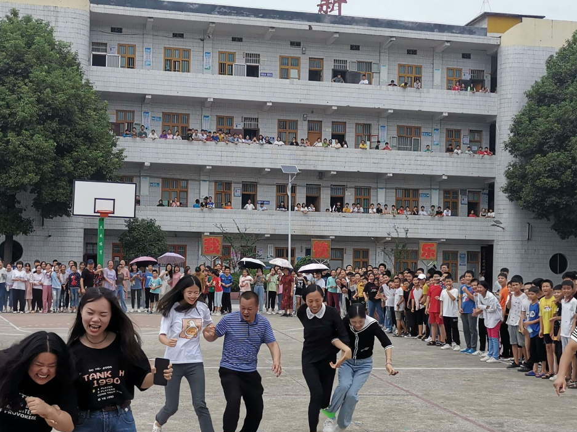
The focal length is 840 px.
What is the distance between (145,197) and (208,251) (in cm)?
573

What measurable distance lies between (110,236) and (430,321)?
23425mm

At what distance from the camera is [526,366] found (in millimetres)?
15637

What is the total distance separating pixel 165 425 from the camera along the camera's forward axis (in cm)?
982

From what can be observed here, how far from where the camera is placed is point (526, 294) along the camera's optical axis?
52.3 feet

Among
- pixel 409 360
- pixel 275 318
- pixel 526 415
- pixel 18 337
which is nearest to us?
pixel 526 415

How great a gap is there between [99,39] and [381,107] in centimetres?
1440

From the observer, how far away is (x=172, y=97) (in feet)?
135

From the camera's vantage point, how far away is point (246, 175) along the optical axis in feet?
140

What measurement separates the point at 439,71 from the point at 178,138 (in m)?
14.4

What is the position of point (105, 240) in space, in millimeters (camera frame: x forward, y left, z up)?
(40853, 8914, -1208)

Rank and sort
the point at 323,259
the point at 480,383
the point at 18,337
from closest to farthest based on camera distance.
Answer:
the point at 480,383, the point at 18,337, the point at 323,259

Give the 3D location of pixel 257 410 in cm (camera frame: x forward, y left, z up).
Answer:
(850, 32, -198)

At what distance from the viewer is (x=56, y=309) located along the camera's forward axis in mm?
30023

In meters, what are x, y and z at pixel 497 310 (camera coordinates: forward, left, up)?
(17.26, -4.26, -1.93)

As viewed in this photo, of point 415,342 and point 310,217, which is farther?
point 310,217

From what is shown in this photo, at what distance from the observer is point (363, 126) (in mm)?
44099

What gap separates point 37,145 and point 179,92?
9708 millimetres

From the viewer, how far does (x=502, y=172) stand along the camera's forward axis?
42985 millimetres

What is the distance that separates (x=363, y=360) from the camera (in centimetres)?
952

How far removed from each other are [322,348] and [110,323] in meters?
4.47

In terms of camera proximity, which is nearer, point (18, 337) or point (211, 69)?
point (18, 337)

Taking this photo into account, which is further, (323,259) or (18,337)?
(323,259)
